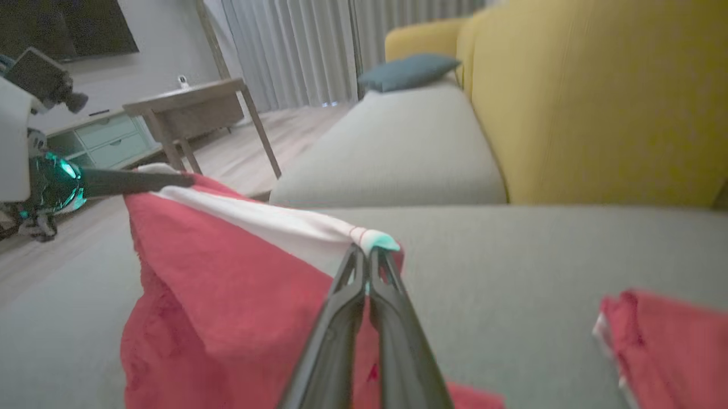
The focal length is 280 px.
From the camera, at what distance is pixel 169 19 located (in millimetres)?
2637

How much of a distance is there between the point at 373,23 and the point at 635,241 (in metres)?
3.656

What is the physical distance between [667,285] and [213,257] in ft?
1.261

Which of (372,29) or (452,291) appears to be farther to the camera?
(372,29)

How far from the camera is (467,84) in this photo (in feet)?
4.806

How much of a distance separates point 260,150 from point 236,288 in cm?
235.1

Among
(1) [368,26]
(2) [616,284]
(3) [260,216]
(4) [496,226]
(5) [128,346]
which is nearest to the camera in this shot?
(3) [260,216]

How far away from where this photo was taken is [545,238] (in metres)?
0.327

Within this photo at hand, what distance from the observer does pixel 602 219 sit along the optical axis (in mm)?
354

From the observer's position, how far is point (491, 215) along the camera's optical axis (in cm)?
38.8

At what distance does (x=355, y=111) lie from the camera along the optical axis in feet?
4.045

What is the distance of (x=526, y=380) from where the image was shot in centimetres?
19.8

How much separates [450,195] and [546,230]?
0.825 ft

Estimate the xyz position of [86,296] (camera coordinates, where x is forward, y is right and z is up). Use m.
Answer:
(0.374, -0.388, -0.097)

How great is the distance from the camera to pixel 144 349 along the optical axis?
0.210 m

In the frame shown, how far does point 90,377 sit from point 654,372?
18.30 inches

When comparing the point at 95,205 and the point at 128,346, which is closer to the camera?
the point at 128,346

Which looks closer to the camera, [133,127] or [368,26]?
[133,127]

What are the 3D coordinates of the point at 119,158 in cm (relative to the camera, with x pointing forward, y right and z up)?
(196.0, -176.7, 49.7)

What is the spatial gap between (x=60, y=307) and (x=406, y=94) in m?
1.456

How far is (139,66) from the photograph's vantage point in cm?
239.5

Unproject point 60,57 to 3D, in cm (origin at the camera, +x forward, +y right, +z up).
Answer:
(179.3, -210.4, 117.5)

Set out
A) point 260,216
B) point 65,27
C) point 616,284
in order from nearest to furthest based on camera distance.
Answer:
1. point 260,216
2. point 616,284
3. point 65,27
